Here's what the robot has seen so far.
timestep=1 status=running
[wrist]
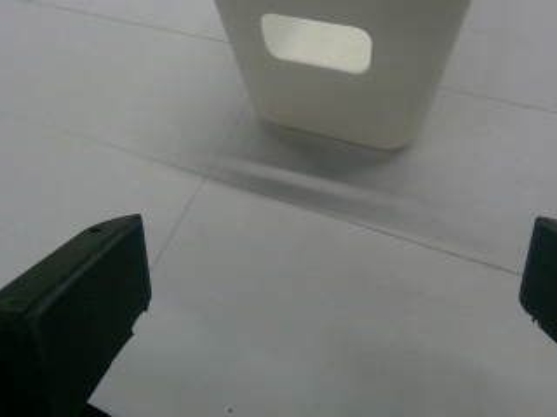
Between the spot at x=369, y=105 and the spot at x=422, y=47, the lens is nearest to the spot at x=422, y=47.
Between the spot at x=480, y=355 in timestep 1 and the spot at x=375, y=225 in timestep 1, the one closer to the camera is the spot at x=480, y=355 in timestep 1.
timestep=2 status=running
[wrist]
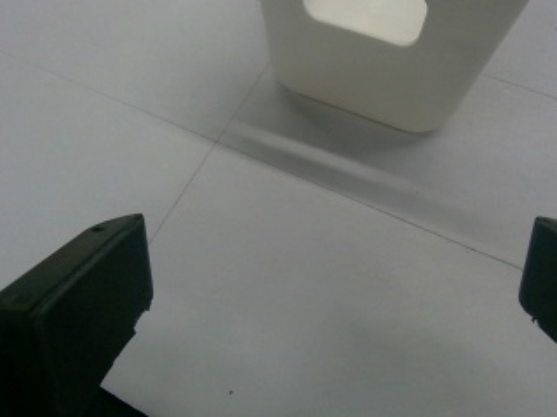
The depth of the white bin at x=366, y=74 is 147 millimeters.
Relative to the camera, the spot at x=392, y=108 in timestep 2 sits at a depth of 160 millimeters.
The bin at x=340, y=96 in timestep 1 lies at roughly 156 millimeters from the camera.
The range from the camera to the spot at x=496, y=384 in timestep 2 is 135 millimeters.
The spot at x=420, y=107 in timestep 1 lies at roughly 151 millimeters from the camera.
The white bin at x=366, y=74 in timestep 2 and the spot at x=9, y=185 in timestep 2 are 168 millimeters apart.
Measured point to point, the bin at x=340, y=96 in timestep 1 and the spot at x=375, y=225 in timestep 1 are 60 millimeters apart.
